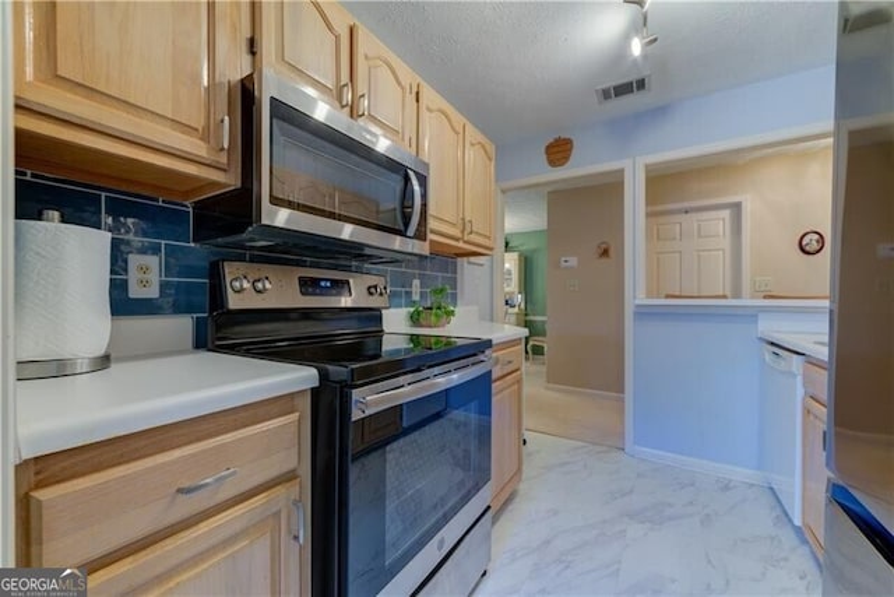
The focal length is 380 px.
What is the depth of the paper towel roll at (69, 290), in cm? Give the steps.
Opposite edges: (62, 222), (62, 359)
Real size ≈ 27.6 cm
Apparent size = 359 - 222 = 137 px
Distance from the camera = focal length * real size / apparent size = 380 * 27.6 / 137 = 76.6 cm
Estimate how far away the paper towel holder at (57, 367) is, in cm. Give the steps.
Opposite edges: (16, 371), (110, 362)
Real size ≈ 18.9 cm
Apparent size = sqrt((110 - 16)^2 + (371 - 362)^2) = 94 px
Distance from the camera = focal length * real size / apparent size = 380 * 18.9 / 94 = 76.4 cm
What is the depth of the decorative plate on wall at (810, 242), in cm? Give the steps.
Opposite edges: (797, 242), (826, 242)
Real size ≈ 25.9 cm
Apparent size = 826 - 797 = 29 px
Distance from the camera = focal length * real size / apparent size = 380 * 25.9 / 29 = 339.4 cm
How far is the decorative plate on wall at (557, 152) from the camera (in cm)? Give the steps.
Opposite edges: (559, 136), (559, 167)
Real size ≈ 23.8 cm
Apparent size = 167 - 136 = 31 px
Distance from the camera = focal length * real size / apparent size = 380 * 23.8 / 31 = 291.7 cm
